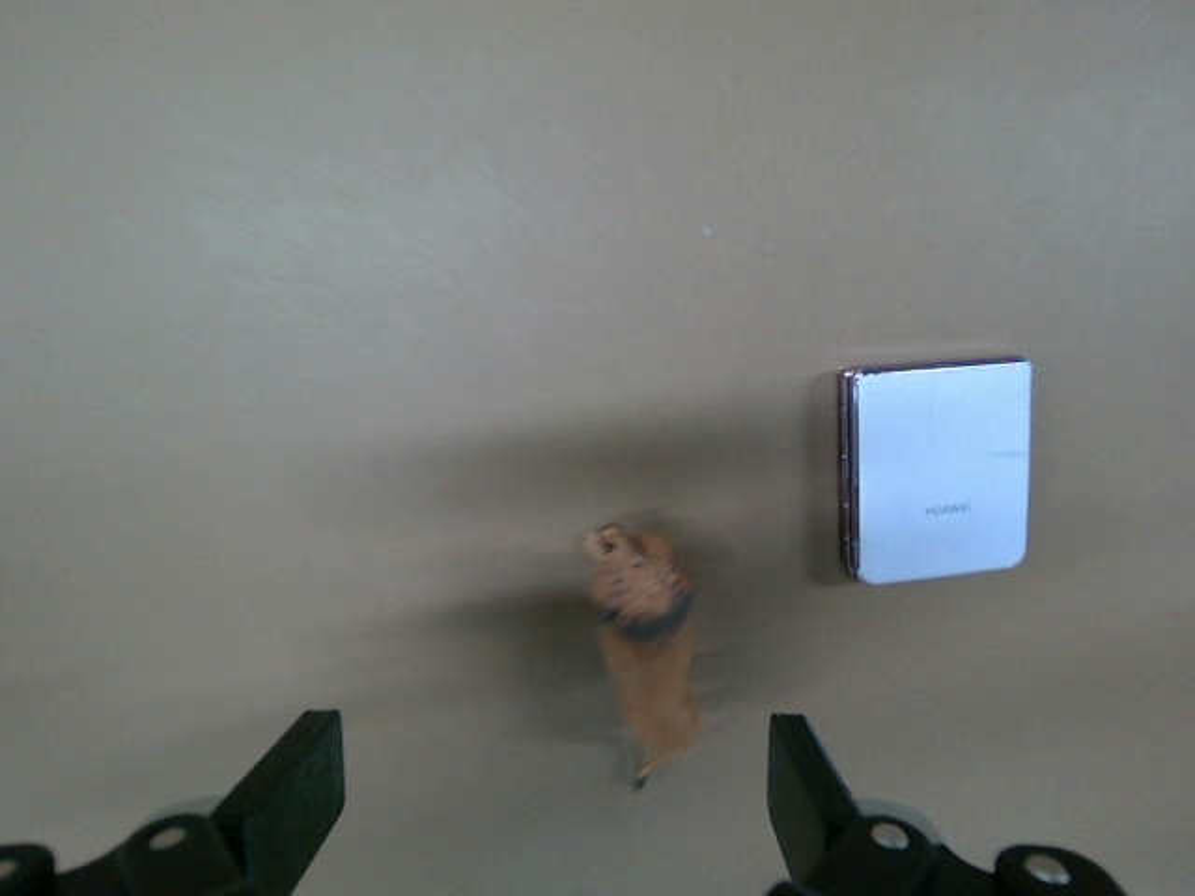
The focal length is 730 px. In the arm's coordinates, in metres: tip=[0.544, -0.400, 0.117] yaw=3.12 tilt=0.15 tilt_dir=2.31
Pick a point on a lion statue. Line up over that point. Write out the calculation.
Lion statue: at (646, 643)
Going straight down, the gripper lands at: (544, 556)
Error right in the image ≈ 0.030 m
Error up in the image ≈ -0.011 m
Image right, in the arm's axes = (cos(yaw), sin(yaw)) = (cos(3.12), sin(3.12)) = (-1.000, 0.022)
Image up, in the arm's axes = (-sin(yaw), cos(yaw)) = (-0.022, -1.000)
Move = error right × image right + error up × image up = 0.030 × (-1.000, 0.022) + (-0.011) × (-0.022, -1.000) = (-0.030, 0.012) m
New position = tip + move = (0.544, -0.400) + (-0.030, 0.012) = (0.514, -0.388) m
Length of the move = √((-0.030)² + 0.012²) = 0.032 m
Lined up before the move (within 0.02 m)? 0.032 ≥ 0.02, so no
